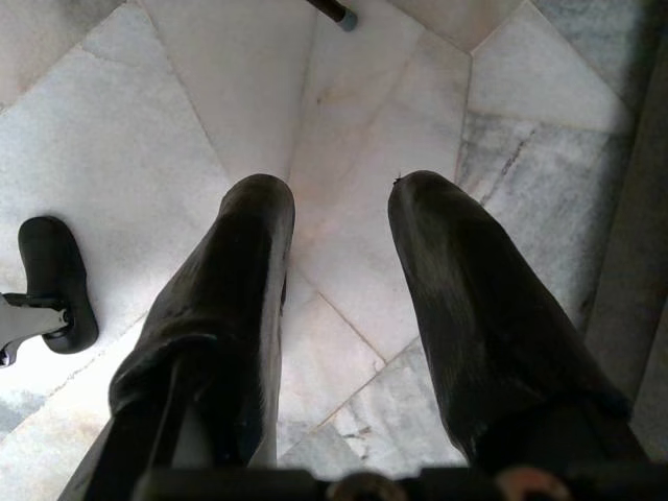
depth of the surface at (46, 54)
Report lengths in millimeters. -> 566
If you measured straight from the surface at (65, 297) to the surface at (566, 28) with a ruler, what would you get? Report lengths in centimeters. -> 81.6
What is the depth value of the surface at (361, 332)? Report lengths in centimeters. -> 63.9
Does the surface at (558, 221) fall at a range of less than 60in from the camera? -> Yes
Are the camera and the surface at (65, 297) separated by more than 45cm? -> Yes
